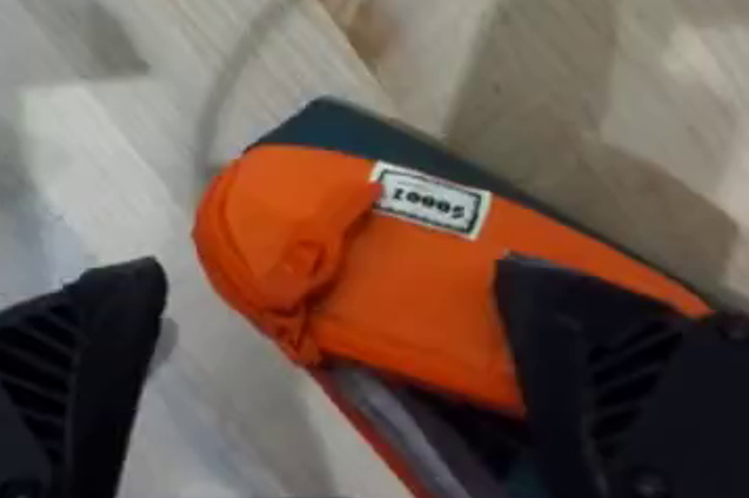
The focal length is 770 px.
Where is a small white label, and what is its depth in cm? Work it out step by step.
Position in the image: (423, 199)
Endpoints: (380, 186), (485, 217)
Span in pixels = sqrt((485 - 380)^2 + (217 - 186)^2) = 109 px
True span ≈ 3.3 cm
Depth = focal length * true span / span in pixels = 770 * 3.3 / 109 = 23.3 cm
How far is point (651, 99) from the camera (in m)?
0.249
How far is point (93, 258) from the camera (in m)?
0.314
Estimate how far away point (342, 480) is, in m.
0.322
